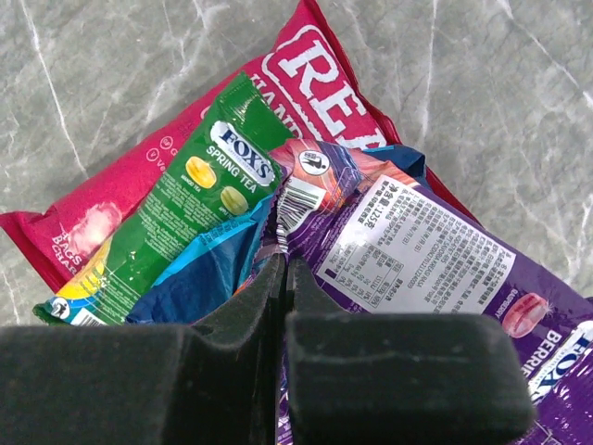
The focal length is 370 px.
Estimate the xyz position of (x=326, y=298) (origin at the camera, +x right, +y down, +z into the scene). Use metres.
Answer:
(0.006, 0.021, 0.098)

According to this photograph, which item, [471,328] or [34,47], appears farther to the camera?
[34,47]

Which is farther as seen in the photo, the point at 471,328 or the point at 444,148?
the point at 444,148

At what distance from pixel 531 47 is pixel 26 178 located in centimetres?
38.4

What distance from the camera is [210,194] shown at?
0.632ft

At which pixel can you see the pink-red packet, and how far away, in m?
(315, 74), 0.215 m

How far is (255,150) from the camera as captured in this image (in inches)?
7.91

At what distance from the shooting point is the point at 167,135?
0.21 m

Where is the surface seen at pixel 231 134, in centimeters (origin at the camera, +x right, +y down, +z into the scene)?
(-3.9, -4.6, 19.6)

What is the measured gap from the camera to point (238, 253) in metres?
0.18

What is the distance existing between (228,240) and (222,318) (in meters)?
0.10

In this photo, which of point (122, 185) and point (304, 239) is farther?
point (122, 185)

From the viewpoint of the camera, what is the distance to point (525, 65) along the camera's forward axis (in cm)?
27.2

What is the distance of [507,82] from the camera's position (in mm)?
272

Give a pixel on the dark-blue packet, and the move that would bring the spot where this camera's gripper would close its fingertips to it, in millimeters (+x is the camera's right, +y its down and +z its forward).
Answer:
(205, 278), offset (-45, 12, 29)

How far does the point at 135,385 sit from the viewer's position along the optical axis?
0.03 metres

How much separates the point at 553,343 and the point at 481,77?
20.1 cm

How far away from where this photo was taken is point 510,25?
10.68 inches

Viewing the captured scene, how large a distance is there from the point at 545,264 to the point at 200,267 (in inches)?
10.05
